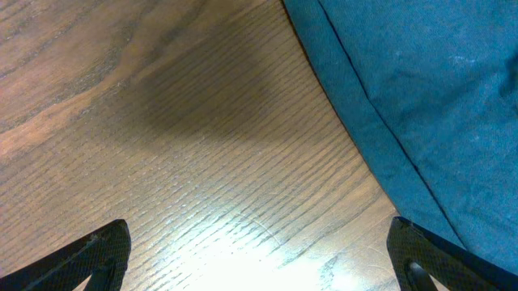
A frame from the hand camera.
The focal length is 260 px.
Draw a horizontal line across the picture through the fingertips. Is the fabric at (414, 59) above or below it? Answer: above
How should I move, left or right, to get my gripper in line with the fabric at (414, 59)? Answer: right
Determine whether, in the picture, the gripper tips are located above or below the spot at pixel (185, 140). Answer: below
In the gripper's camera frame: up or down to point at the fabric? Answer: up
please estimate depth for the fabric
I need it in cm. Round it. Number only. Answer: 18
